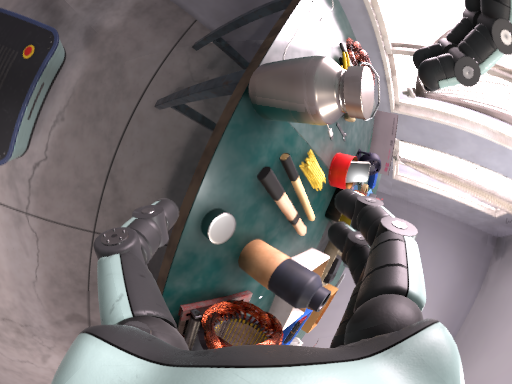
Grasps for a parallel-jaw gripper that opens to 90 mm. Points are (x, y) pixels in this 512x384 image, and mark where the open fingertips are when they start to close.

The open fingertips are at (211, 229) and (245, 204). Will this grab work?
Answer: No

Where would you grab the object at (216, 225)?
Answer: [[202, 242], [230, 206]]

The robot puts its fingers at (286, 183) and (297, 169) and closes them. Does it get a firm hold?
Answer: No

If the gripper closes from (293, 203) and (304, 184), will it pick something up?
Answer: Yes

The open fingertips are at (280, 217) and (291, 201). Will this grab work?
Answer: Yes

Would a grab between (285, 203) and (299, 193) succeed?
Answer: No

